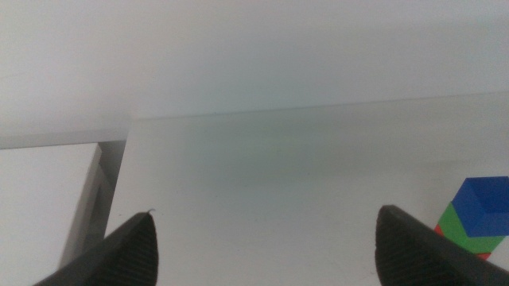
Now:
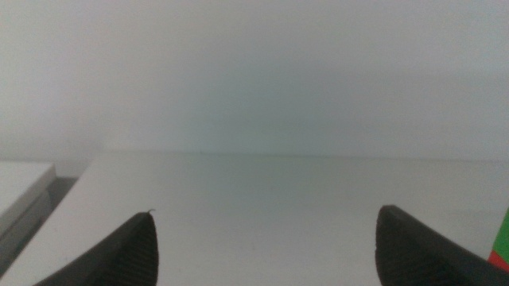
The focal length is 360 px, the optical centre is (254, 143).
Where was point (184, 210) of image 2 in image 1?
[211, 182]
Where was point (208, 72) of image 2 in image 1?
[213, 50]
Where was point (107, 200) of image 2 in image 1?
[150, 178]
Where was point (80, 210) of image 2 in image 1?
[132, 190]
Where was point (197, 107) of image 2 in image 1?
[207, 79]
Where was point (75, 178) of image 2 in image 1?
[116, 141]
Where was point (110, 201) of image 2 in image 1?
[152, 178]
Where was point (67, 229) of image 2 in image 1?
[127, 210]
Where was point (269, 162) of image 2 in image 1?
[276, 118]
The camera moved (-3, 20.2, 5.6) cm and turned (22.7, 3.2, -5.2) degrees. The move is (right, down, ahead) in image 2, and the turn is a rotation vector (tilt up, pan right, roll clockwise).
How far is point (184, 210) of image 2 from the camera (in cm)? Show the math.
Same point in image 1: (211, 182)
Lens distortion: small
Without the rotation = (211, 182) rotated by (-22.7, -3.2, 5.2) degrees = (172, 337)
Disparity in y = 337 - 210 = 127 px
Pixels from centre = 337 - 143 = 194 px
Depth = (focal length · move down - pixels from centre · move ahead) / disparity = (360 · 20.2 - 194 · 5.6) / 127 = (7272 - 1086.4) / 127 = 6185.6 / 127 = 48.7 cm
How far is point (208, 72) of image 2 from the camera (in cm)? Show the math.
Same point in image 1: (213, 50)
Lens distortion: small
Without the rotation = (213, 50) rotated by (-22.7, -3.2, 5.2) degrees = (195, 190)
Disparity in y = 190 - 72 = 118 px
Pixels from centre = 190 - 143 = 47 px
Depth = (focal length · move down - pixels from centre · move ahead) / disparity = (360 · 20.2 - 47 · 5.6) / 118 = (7272 - 263.2) / 118 = 7008.8 / 118 = 59.4 cm
